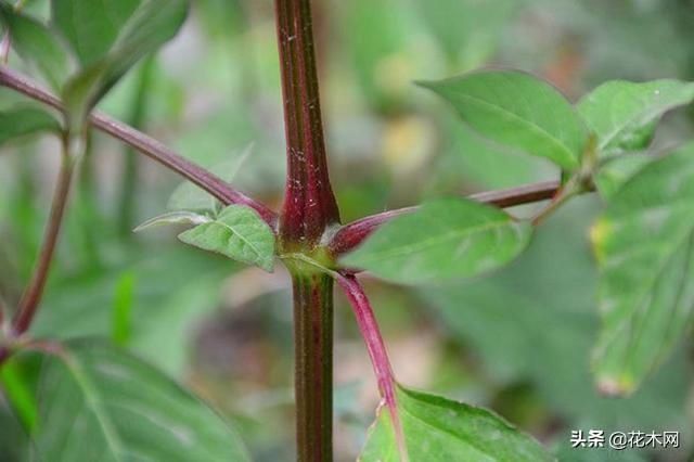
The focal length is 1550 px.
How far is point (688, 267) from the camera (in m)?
0.205
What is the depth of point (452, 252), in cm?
21.2
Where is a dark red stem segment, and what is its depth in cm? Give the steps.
Location: (489, 196)
Endpoints: (331, 240), (558, 183)
Apparent span = √((558 - 331)² + (240 - 183)²) = 234 px
Real span ≈ 3.7 cm
Depth = focal length · real span / apparent span = 1550 · 3.7 / 234 = 24.5 cm
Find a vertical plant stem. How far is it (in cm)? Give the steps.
Location: (48, 244)
Endpoints: (22, 333), (67, 136)
Apparent span = √((67 - 22)² + (333 - 136)²) = 202 px
Real span ≈ 3.8 cm
Depth = focal length · real span / apparent span = 1550 · 3.8 / 202 = 29.2 cm
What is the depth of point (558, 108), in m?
0.230
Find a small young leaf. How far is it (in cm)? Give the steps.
Location: (441, 242)
Endpoints: (342, 261), (530, 229)
Apparent span = √((530 - 342)² + (261 - 229)²) = 191 px
Real span ≈ 2.6 cm
Depth = focal length · real span / apparent span = 1550 · 2.6 / 191 = 21.1 cm
